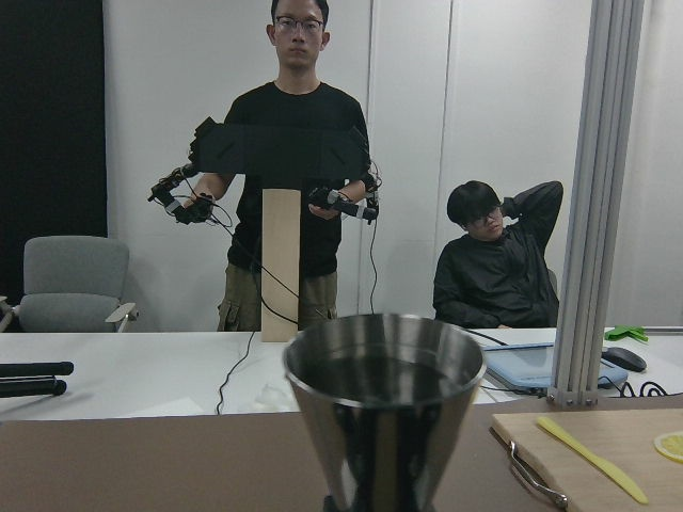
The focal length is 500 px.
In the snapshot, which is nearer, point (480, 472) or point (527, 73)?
point (480, 472)

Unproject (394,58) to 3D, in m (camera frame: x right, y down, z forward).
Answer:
(0.265, -1.022, 2.523)

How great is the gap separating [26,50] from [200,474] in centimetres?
230.3

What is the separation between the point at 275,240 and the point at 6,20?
1.802 metres

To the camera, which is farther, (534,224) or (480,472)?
(534,224)

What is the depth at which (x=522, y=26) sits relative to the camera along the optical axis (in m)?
2.617

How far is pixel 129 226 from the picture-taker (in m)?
2.426

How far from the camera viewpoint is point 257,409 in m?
0.835

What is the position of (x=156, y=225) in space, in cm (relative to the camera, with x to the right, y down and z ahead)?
(-91.5, -16.4, 244.6)

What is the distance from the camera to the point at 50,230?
2269 mm

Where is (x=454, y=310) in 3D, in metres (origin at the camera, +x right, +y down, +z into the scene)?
(0.439, 0.204, 1.946)

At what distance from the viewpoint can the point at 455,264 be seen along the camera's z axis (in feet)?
6.672

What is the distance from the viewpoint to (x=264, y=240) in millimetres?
1251

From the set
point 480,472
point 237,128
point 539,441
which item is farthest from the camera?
point 237,128

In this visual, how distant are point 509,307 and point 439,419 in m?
1.772

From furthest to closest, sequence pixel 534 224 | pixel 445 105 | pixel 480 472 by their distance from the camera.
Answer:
pixel 445 105, pixel 534 224, pixel 480 472

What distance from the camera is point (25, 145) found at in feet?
7.192

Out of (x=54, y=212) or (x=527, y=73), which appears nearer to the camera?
(x=54, y=212)

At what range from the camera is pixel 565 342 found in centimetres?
73.0

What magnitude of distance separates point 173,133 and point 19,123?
64.4 cm

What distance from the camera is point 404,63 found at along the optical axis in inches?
99.93

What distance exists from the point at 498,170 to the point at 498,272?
3.112 ft

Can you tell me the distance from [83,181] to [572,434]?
2288 mm
